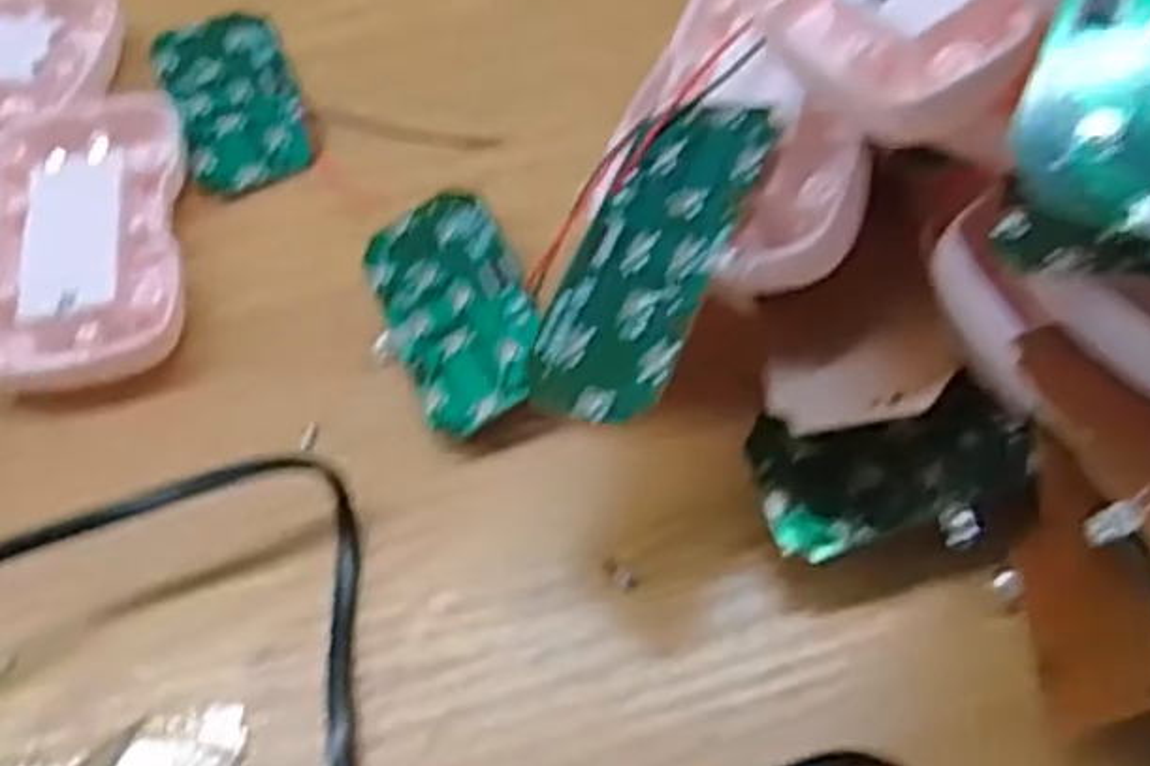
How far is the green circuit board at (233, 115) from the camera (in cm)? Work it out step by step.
Edge pixels: (207, 18), (265, 187)
True size: about 5.4 cm
Size in the image = sqrt((265 - 207)^2 + (187 - 18)^2) = 179 px
Focal length: about 1270 px
Depth = focal length * true size / size in the image = 1270 * 5.4 / 179 = 38.3 cm
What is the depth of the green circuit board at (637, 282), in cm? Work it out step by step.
Edge pixels: (718, 105), (574, 420)
True size: about 7.1 cm
Size in the image = sqrt((718 - 574)^2 + (420 - 105)^2) = 346 px
Depth = focal length * true size / size in the image = 1270 * 7.1 / 346 = 26.1 cm
